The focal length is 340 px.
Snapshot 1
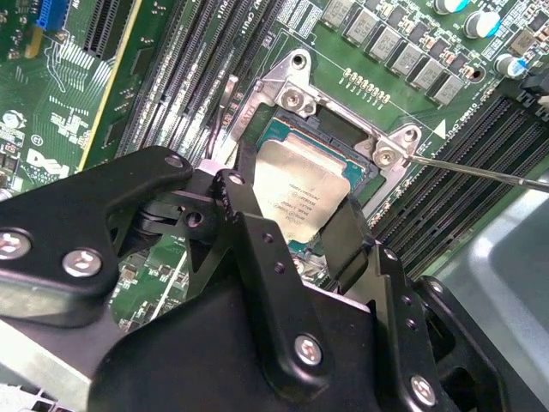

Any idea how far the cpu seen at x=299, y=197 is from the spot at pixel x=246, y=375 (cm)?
9.4 cm

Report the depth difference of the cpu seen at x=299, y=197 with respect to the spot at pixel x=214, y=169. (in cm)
2.4 cm

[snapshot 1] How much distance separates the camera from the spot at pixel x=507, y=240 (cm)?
15.8 cm

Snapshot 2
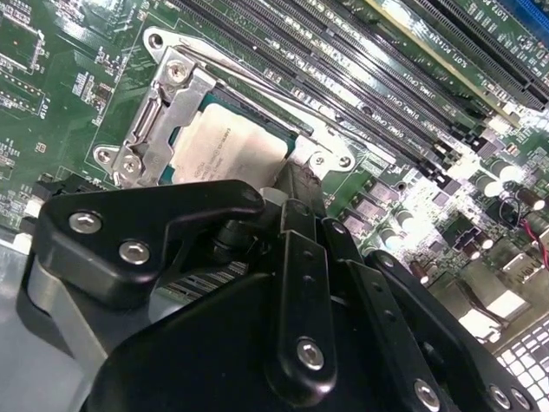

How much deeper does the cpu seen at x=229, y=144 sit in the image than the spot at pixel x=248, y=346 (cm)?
7.9 cm

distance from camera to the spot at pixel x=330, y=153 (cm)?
15.6 cm

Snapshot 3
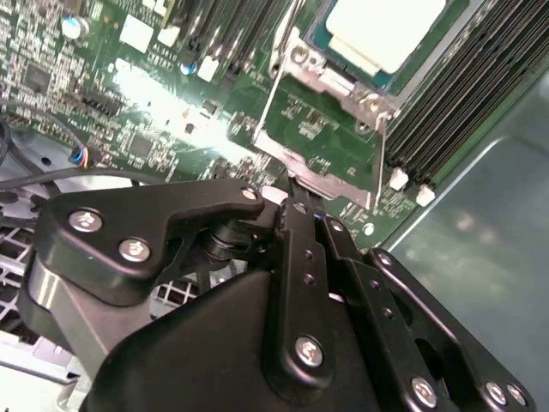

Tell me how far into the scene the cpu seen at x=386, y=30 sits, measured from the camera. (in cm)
15.7 cm

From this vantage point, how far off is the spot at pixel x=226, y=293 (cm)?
7.7 cm

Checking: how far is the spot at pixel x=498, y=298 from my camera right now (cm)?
20.5 cm

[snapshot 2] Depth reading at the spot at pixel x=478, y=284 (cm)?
18.2 cm

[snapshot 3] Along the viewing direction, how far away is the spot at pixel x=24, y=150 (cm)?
20.6 cm

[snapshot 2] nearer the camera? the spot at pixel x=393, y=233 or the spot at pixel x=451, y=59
the spot at pixel x=451, y=59

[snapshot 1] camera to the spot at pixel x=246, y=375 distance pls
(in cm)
6.0 cm

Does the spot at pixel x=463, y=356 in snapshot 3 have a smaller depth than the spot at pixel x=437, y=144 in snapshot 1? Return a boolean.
true

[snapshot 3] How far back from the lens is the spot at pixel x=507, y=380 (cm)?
8.5 cm

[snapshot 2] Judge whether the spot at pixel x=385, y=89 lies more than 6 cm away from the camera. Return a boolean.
true

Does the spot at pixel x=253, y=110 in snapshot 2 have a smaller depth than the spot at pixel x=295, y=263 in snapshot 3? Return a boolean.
false

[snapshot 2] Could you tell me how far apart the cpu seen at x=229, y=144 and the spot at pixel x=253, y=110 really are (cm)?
1.7 cm

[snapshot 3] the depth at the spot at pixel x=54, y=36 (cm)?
16.4 cm

